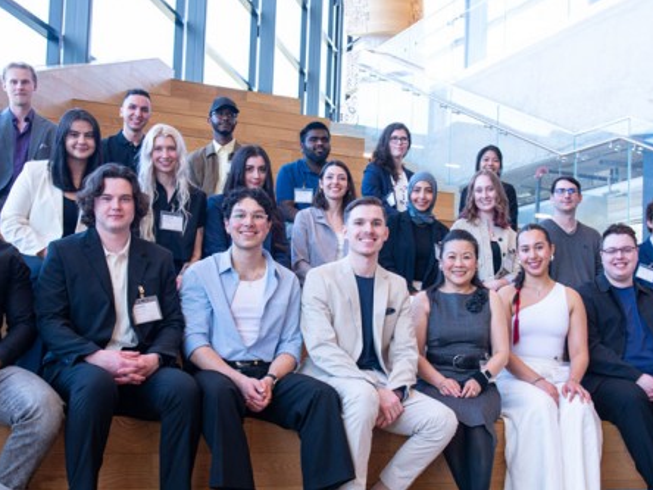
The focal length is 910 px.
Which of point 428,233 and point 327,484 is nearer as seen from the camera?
point 327,484

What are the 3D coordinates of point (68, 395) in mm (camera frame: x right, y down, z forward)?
(-789, 459, 2755)

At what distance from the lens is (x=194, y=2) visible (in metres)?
9.52

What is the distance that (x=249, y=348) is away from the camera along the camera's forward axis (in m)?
3.11

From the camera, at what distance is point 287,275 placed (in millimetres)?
3310

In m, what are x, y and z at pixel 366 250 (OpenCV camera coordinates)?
(0.15, 0.02, 3.31)

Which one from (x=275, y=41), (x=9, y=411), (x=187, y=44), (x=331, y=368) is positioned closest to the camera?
(x=9, y=411)

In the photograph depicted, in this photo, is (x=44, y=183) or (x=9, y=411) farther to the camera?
(x=44, y=183)

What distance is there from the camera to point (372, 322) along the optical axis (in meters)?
3.29

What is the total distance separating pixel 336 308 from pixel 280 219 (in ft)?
2.41

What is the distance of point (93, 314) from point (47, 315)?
143 millimetres

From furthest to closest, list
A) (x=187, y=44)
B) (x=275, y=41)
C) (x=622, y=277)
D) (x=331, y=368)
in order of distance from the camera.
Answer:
(x=275, y=41) → (x=187, y=44) → (x=622, y=277) → (x=331, y=368)

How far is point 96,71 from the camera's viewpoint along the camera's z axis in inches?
265

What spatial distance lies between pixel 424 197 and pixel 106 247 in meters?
1.84

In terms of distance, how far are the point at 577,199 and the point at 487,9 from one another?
5.97 m

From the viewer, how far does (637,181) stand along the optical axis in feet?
17.5

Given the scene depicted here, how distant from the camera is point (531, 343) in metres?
3.67

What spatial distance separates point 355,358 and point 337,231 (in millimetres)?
1159

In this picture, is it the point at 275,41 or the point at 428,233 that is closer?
the point at 428,233

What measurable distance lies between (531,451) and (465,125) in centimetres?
393

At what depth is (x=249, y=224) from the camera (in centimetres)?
320

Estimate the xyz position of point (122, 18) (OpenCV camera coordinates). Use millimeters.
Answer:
(-1787, -1985, 8030)

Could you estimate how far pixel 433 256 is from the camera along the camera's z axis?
172 inches
